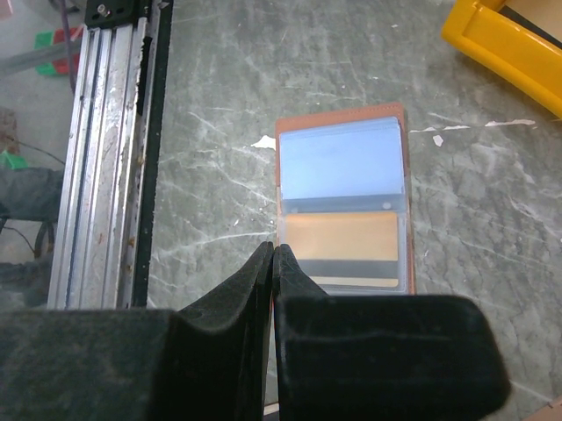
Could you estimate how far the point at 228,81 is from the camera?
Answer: 32.8 centimeters
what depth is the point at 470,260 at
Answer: 24.0 centimeters
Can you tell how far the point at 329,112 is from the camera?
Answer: 28.3 centimeters
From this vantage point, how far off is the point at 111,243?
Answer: 34.7 centimeters
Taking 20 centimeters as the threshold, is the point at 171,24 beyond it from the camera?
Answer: Yep
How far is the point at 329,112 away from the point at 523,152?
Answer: 14.3 centimeters
